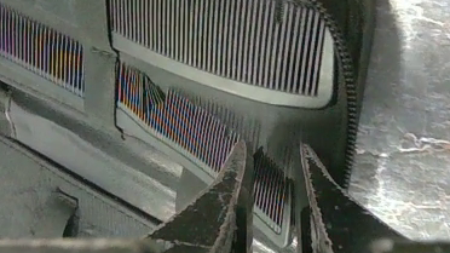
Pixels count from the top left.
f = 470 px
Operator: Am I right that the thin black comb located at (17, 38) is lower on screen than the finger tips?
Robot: No.
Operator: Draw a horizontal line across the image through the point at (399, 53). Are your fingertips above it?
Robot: No.
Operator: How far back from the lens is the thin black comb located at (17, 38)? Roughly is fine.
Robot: 216mm.
